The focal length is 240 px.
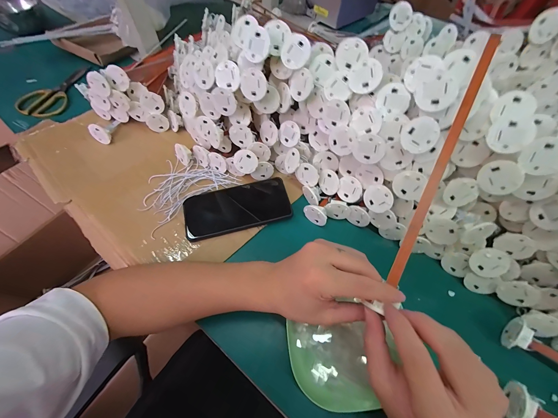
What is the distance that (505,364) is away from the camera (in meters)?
0.29

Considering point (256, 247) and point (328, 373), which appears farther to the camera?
point (256, 247)

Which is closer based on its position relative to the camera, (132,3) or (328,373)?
(328,373)

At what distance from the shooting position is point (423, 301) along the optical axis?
323mm

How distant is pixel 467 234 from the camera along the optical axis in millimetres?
284

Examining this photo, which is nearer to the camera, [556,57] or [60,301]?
[60,301]

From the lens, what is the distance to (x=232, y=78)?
0.33 metres

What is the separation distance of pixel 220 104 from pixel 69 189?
29.9cm

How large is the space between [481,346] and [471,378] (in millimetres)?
196

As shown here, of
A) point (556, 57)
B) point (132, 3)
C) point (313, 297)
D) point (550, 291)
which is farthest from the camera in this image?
point (132, 3)

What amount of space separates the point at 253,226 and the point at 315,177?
4.76 inches

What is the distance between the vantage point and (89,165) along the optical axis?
0.43 meters

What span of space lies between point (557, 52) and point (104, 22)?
3.301ft

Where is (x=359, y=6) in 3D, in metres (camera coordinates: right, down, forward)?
(0.241, -0.607, 0.717)

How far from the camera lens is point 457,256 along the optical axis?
33.1 centimetres

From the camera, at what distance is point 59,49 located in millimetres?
597

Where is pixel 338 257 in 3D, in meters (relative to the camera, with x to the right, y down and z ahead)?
(0.054, 0.045, 0.219)

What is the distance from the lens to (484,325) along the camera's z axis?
0.31 metres

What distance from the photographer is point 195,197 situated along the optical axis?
390 millimetres

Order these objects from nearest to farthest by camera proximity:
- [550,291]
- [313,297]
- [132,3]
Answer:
[313,297]
[550,291]
[132,3]

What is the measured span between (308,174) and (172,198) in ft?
0.73

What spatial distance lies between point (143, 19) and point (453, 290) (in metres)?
0.77

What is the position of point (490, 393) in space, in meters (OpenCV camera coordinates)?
(0.142, 0.124, 0.161)
